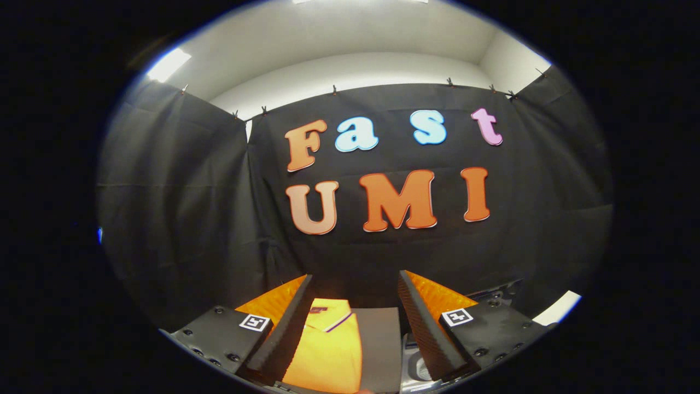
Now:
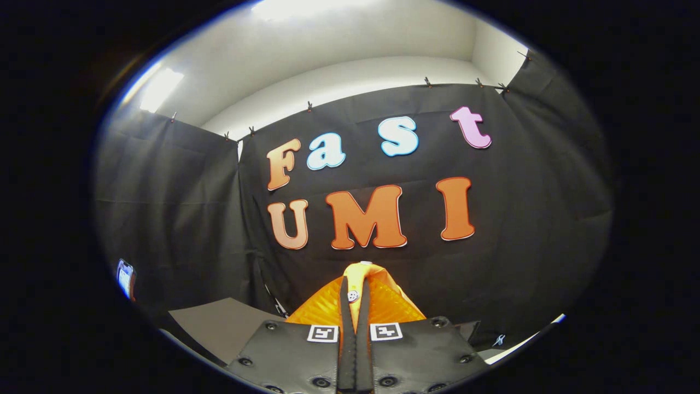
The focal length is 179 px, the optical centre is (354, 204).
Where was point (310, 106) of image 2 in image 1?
[335, 90]
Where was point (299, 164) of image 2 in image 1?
[326, 146]
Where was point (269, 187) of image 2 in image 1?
[289, 168]
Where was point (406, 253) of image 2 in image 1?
[434, 233]
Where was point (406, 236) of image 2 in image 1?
[436, 217]
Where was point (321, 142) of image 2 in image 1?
[351, 125]
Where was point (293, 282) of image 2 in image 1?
[309, 270]
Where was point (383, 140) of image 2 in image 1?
[415, 129]
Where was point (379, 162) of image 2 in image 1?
[411, 148]
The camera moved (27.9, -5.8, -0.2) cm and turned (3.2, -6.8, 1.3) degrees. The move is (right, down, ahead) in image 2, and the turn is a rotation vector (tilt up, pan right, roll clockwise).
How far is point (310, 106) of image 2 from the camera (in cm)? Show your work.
In image 1: (335, 90)
Lens distortion: too large to triangulate
Estimated depth: about 110.1 cm
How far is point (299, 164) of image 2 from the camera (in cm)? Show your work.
In image 1: (326, 146)
Lens distortion: too large to triangulate
Estimated depth: about 104.2 cm
